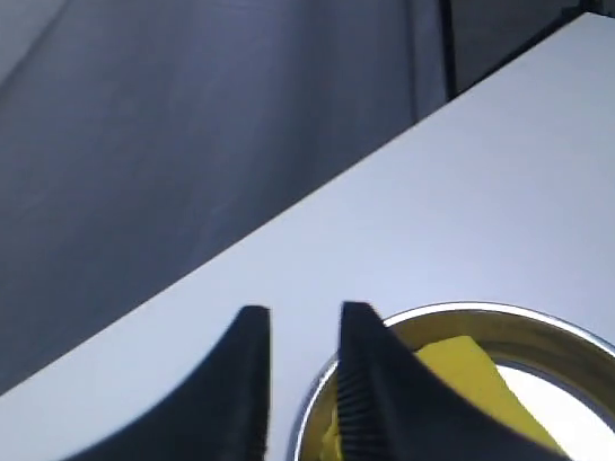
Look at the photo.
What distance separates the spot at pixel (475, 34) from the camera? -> 1.512 m
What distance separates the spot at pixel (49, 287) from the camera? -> 0.998 m
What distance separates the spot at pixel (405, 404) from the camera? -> 0.077 m
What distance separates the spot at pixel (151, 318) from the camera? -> 0.507 m
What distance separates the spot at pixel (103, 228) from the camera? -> 1.018 m
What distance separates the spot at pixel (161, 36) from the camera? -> 0.927 m
